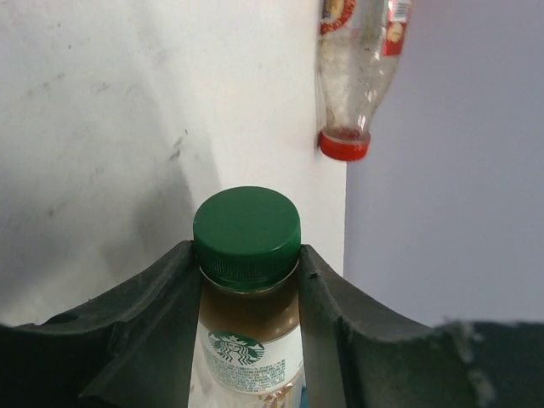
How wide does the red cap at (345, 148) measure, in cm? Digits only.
2.4

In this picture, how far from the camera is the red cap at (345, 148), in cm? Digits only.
29.5

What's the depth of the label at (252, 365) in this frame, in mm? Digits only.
150

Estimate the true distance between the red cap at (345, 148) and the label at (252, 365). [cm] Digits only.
19.7

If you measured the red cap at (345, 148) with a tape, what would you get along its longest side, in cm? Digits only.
3.9

